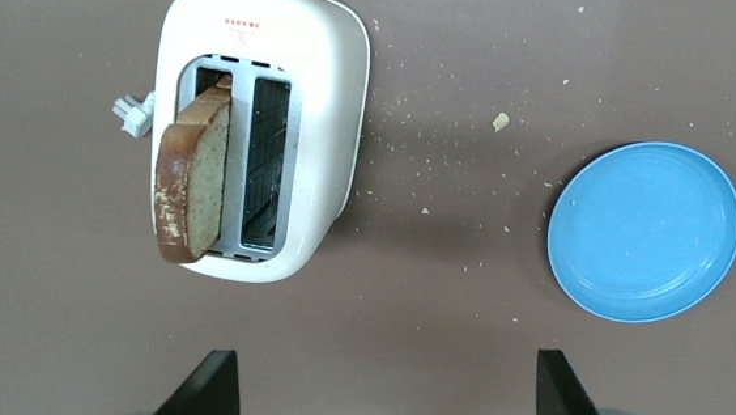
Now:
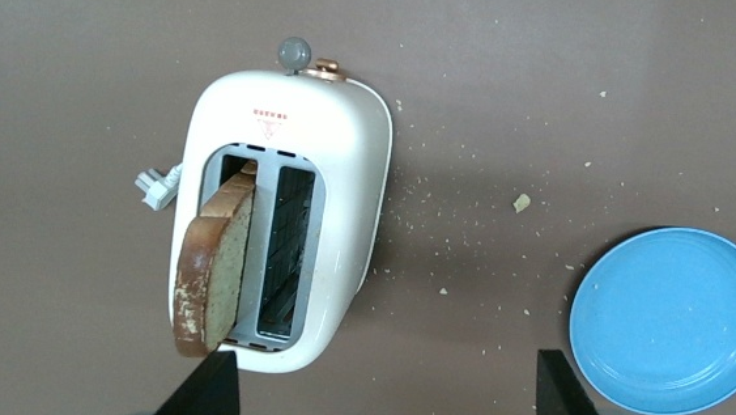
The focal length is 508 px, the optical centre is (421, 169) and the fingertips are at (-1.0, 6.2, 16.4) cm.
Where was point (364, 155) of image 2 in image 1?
[340, 68]
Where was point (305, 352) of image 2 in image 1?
[289, 262]
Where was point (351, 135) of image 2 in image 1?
[326, 46]
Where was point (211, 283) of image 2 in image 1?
[190, 188]
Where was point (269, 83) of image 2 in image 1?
out of view
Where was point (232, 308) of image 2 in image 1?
[214, 219]
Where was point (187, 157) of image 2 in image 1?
[160, 69]
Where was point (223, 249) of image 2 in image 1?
[201, 157]
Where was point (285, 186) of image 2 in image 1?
[262, 99]
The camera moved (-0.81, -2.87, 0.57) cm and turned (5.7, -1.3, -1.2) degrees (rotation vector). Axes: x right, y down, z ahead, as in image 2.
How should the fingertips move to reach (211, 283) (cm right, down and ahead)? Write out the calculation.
Match in image 1: (190, 188)
Lens distortion: small
Corrected for the turn = (190, 188) rotated by (-5.7, 1.3, 1.2) degrees = (201, 234)
Shift in y = 234 - 283 = -49 px
Pixels from centre = 234 - 169 = 65 px
Depth = (focal length * move down - pixels from centre * move ahead) / shift = (508 * (-2.87) - 65 * 0.57) / (-49) = (-1457.96 - 37.05) / (-49) = -1495.01 / (-49) = 30.5 cm
Right of the camera ≈ -12.8 cm
Down from the camera ≈ 6.9 cm
From the fingertips = (right, down, depth) - fingertips = (-12.8, 6.9, 30.5) - (-1.0, 6.2, 16.4) = (-11.8, 0.7, 14.1) cm
If I closed now, would that point be between the fingertips? no
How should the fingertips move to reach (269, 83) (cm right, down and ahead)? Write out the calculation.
Match in image 1: out of view, so can't triangulate
Depth ≈ 34.4 cm
Right of the camera = (x - centre x) * depth / focal length = (269 - 421) * 34.4 / 508 = -10.3 cm
Down from the camera = (y - centre y) * depth / focal length = (83 - 169) * 34.4 / 508 = -5.8 cm
From the fingertips = (right, down, depth) - fingertips = (-10.3, -5.8, 34.4) - (-1.0, 6.2, 16.4) = (-9.3, -12.0, 18.0) cm
If I closed now, would that point be between the fingertips? no
